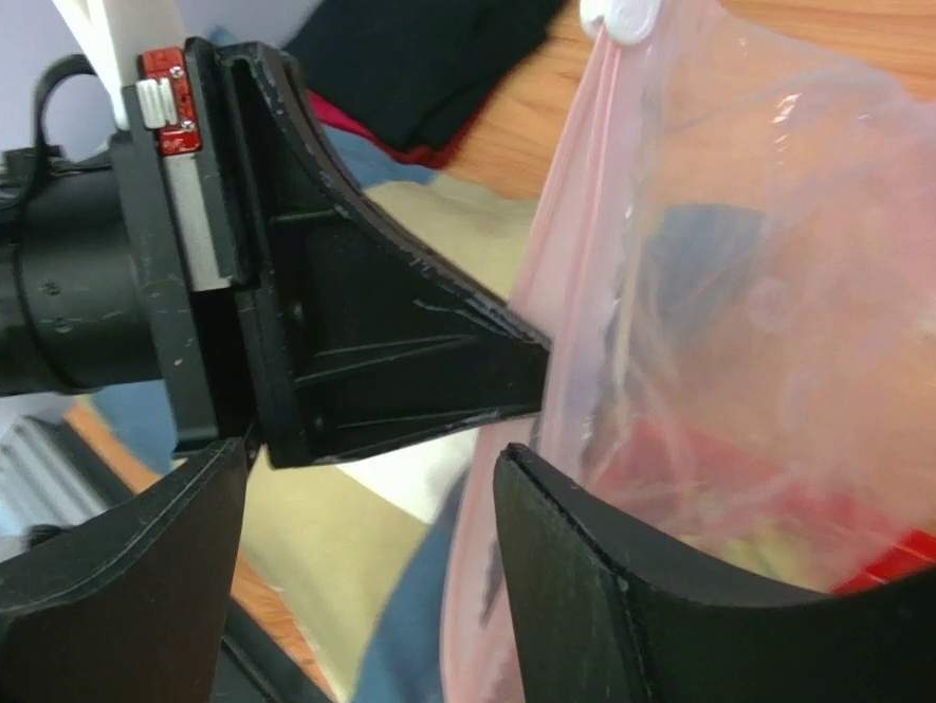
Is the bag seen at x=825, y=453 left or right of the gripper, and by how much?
right 29.1 centimeters
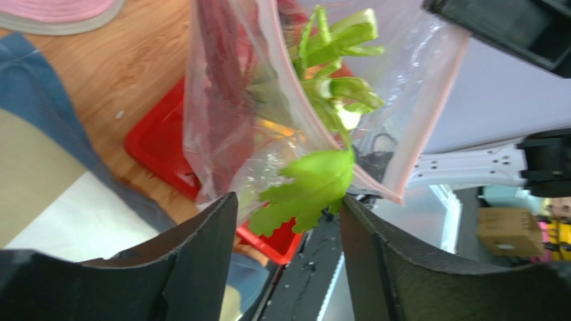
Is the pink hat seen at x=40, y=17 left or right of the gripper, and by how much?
left 30.3 centimeters
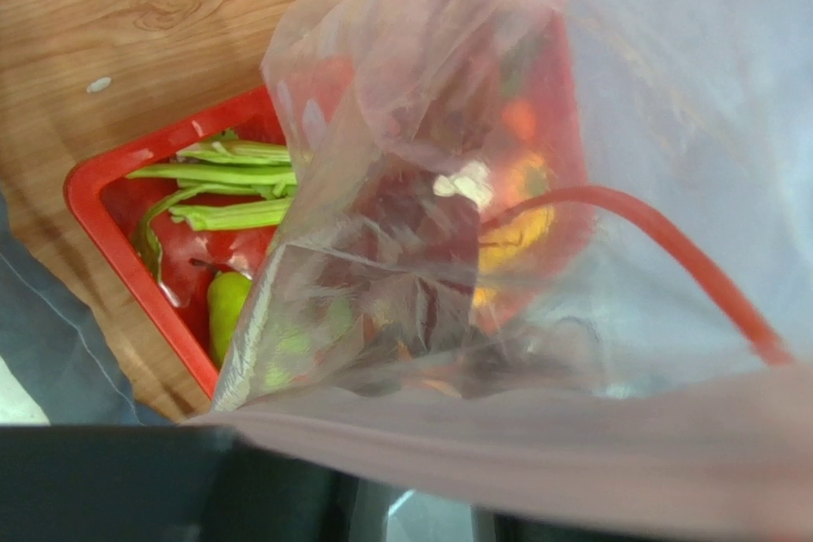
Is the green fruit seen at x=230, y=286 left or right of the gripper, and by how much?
left 15.0 centimeters
